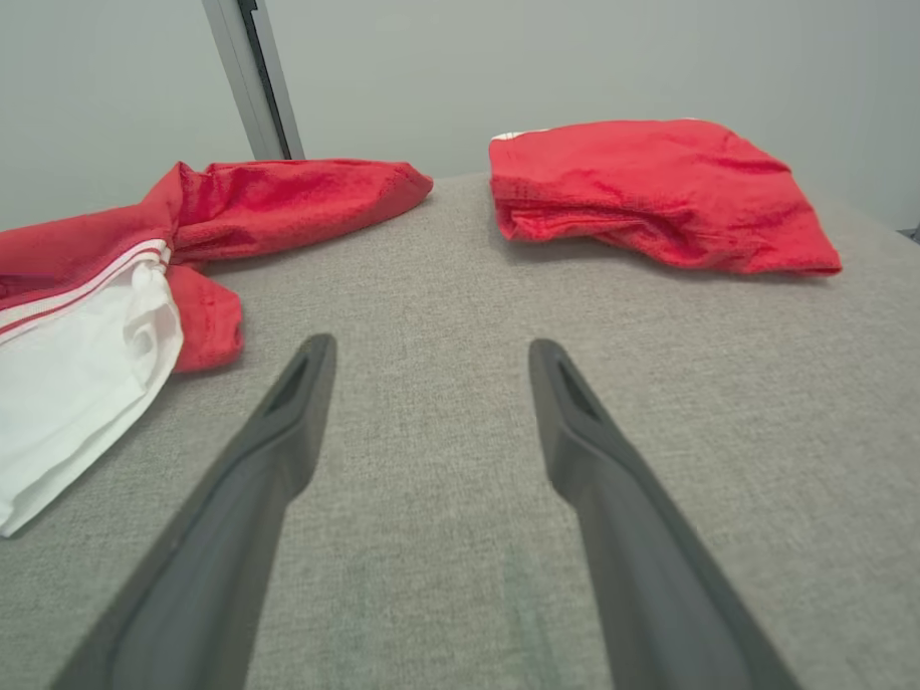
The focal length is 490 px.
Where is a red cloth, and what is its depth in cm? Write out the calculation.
Location: (656, 186)
Edges: (492, 175), (809, 205)
Span in pixels = sqrt((809 - 492)**2 + (205 - 175)**2) = 318 px
Physical span ~ 16.2 cm
Depth = focal length * physical span / span in pixels = 490 * 16.2 / 318 = 25.0 cm
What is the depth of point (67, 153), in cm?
62.7
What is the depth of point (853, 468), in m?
0.160
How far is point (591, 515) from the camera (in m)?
0.076
